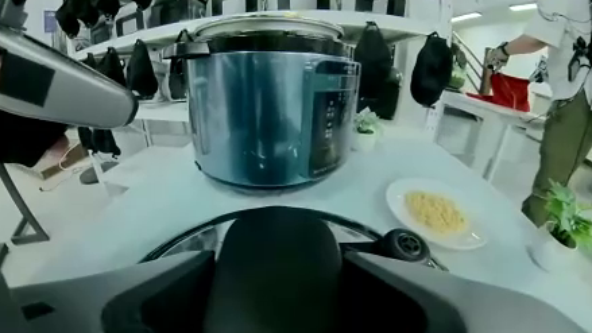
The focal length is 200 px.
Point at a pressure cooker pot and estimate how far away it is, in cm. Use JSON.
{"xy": [271, 81], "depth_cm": 19.3}
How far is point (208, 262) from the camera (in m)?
0.097
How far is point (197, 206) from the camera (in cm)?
23.9
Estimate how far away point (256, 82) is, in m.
0.194
